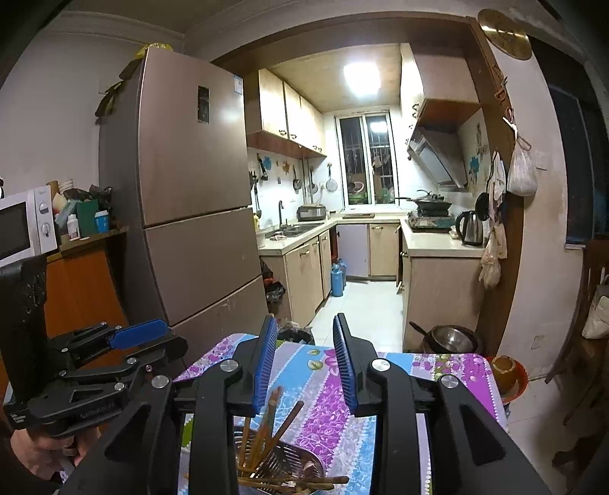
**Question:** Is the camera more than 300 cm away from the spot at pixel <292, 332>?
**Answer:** no

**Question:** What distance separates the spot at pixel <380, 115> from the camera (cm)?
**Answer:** roughly 271 cm

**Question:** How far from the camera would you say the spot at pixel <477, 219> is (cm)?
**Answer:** roughly 114 cm

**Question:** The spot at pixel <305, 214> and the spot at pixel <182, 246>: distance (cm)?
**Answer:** roughly 234 cm

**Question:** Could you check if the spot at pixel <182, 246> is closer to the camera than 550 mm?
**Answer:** no

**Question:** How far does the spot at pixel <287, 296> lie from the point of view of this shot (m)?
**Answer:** roughly 1.64 m

